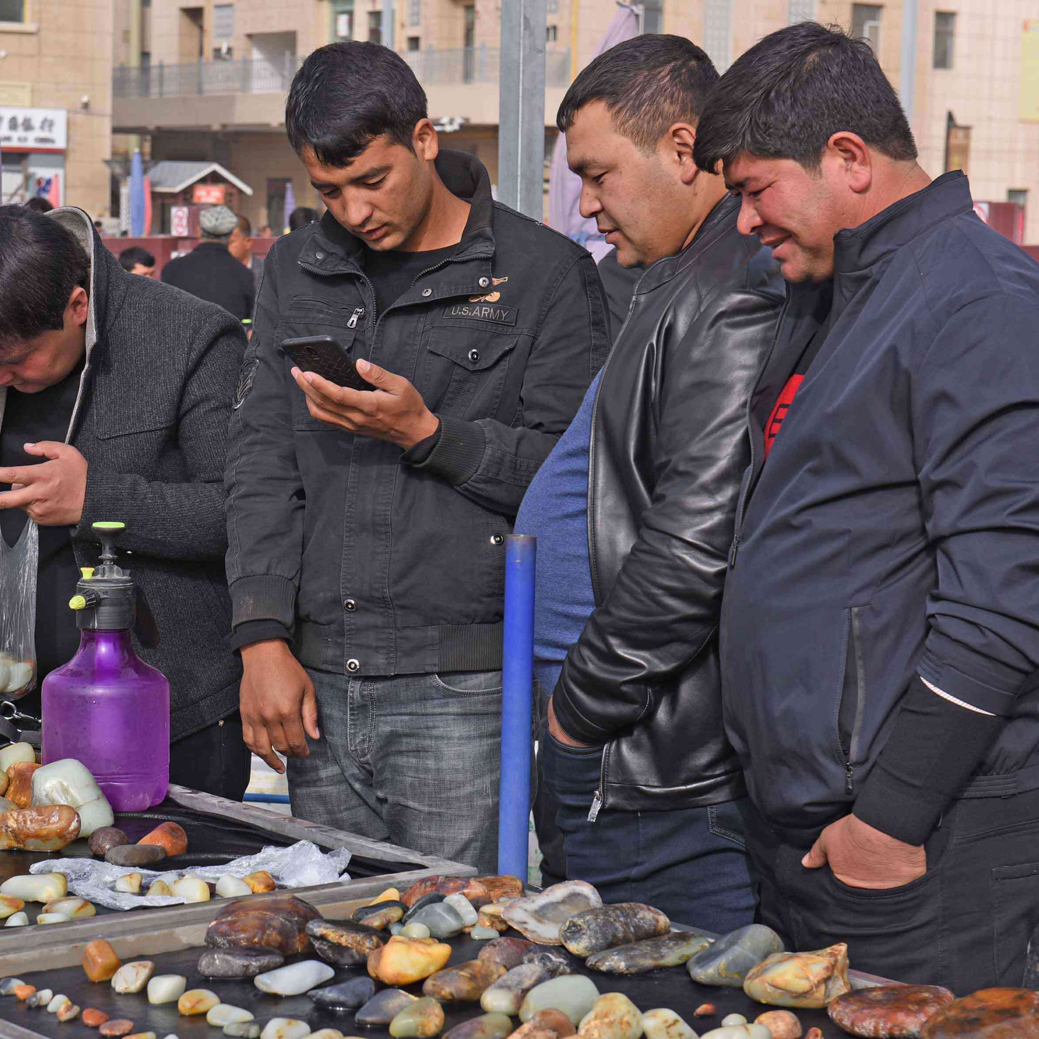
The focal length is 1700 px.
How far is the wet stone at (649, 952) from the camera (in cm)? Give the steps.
Edges: (595, 970), (712, 938)
Real size ≈ 11.0 cm
Apparent size = √((712 − 595)² + (970 − 938)²) = 121 px
Distance from the camera = focal length × real size ÷ apparent size = 1700 × 11.0 ÷ 121 = 154.5 cm
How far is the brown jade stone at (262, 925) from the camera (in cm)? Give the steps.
Edges: (205, 934), (310, 947)
Real size ≈ 9.9 cm
Apparent size = √((310 − 205)² + (947 − 934)²) = 106 px
Distance from the camera = focal length × real size ÷ apparent size = 1700 × 9.9 ÷ 106 = 158.8 cm
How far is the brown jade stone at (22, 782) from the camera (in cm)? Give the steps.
Edges: (22, 762), (22, 808)
Real size ≈ 5.7 cm
Apparent size = 808 − 762 = 46 px
Distance from the camera = focal length × real size ÷ apparent size = 1700 × 5.7 ÷ 46 = 210.7 cm
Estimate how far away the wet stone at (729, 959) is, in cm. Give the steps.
Edges: (696, 981), (772, 929)
Real size ≈ 8.2 cm
Apparent size = √((772 − 696)² + (981 − 929)²) = 92 px
Distance from the camera = focal length × real size ÷ apparent size = 1700 × 8.2 ÷ 92 = 151.5 cm
